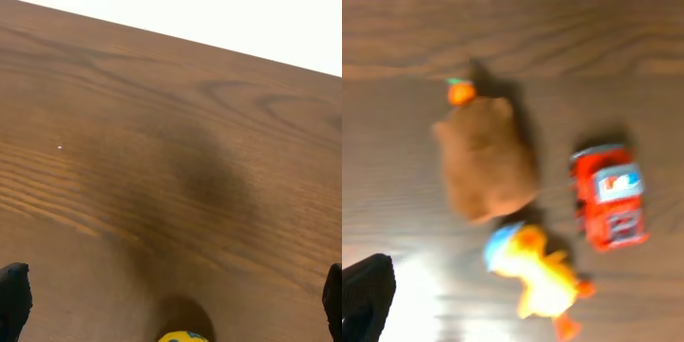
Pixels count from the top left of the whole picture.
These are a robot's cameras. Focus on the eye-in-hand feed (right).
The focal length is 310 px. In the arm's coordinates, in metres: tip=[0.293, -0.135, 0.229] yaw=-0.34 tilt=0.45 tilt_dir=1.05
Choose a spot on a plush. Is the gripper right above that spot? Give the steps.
Plush: pixel (484, 161)
Where the gripper would land: (519, 212)
Error right in the image: about -0.031 m
Error up in the image: about 0.044 m
Image right, in the arm's axes = (cos(yaw), sin(yaw)) = (cos(-0.34), sin(-0.34)) = (0.943, -0.333)
Image up, in the arm's axes = (-sin(yaw), cos(yaw)) = (0.333, 0.943)
Move = error right * image right + error up * image up = -0.031 * (0.943, -0.333) + 0.044 * (0.333, 0.943) = (-0.015, 0.052) m
New position = tip + move = (0.293, -0.135) + (-0.015, 0.052) = (0.278, -0.083) m
Distance to move = sqrt((-0.015)^2 + 0.052^2) = 0.054 m
Lined up (within 0.02 m)? 0.054 >= 0.02, so no
